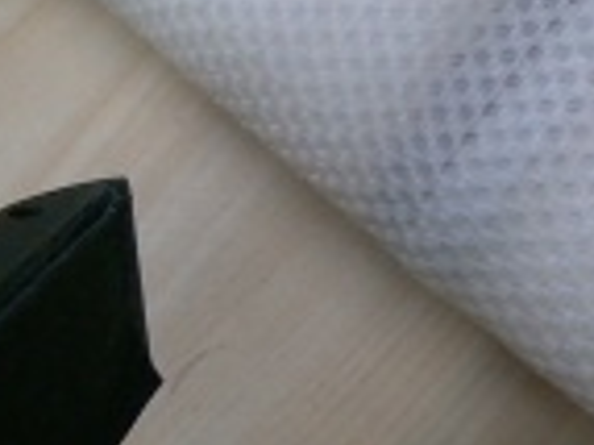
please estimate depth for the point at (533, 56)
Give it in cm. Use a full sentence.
The camera is separated from the point at (533, 56) by 14.0cm.
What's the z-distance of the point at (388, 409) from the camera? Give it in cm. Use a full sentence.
In this image, the depth of the point at (388, 409) is roughly 15.5cm.
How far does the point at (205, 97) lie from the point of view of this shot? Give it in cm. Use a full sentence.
Measured from the camera, the point at (205, 97) is 17.4cm away.
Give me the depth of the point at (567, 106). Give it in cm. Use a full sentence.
The point at (567, 106) appears at a camera distance of 13.7cm.
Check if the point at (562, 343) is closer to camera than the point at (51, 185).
Yes
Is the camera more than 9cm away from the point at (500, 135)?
Yes
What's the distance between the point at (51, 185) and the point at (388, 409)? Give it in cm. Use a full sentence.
The 3D distance between the point at (51, 185) and the point at (388, 409) comes to 7.3cm.
